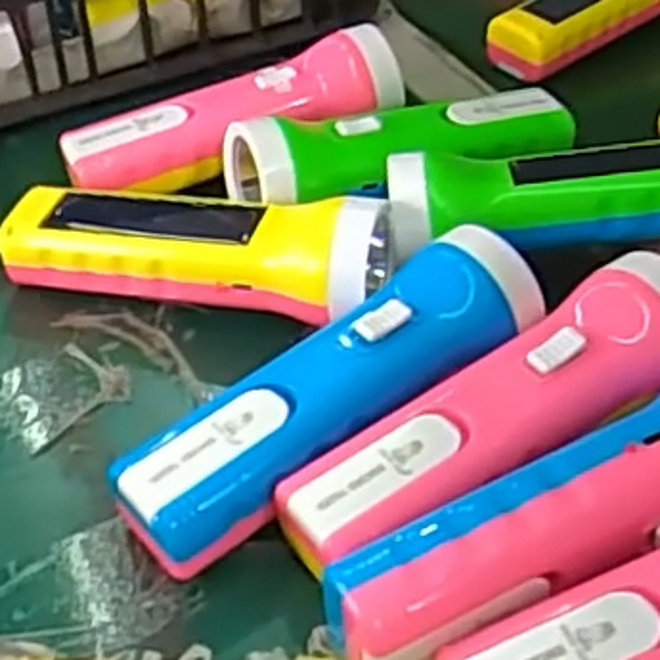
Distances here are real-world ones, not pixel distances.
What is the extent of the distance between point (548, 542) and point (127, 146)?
280 mm

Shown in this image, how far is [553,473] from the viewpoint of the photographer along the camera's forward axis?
333 mm

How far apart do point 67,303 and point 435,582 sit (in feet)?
0.73

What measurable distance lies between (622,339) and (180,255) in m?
0.17

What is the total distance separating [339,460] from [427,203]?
12.7 cm

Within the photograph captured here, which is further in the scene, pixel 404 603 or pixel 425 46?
pixel 425 46

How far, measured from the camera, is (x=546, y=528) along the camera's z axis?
1.059 ft

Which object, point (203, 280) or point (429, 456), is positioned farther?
point (203, 280)

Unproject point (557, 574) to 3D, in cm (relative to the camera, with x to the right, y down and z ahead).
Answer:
(6.5, 7.0, 32.2)

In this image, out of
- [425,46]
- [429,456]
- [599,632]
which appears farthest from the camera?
[425,46]

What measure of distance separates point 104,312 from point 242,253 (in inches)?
2.72

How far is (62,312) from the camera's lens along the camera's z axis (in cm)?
46.3

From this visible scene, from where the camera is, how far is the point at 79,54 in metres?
0.57

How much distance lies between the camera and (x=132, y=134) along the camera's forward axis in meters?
0.51

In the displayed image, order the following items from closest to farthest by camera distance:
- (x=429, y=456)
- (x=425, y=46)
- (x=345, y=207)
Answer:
(x=429, y=456) → (x=345, y=207) → (x=425, y=46)

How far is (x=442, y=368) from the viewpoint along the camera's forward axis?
38.5 cm

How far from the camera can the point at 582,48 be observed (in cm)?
61.4

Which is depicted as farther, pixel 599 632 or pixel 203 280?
pixel 203 280

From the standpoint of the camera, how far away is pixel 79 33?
0.57 m

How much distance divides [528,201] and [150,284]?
6.13 inches

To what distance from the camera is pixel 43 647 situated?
34.4 cm

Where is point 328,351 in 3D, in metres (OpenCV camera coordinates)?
(-0.001, 0.007, 0.384)

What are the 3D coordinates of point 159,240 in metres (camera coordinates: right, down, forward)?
(-0.068, -0.036, 0.438)
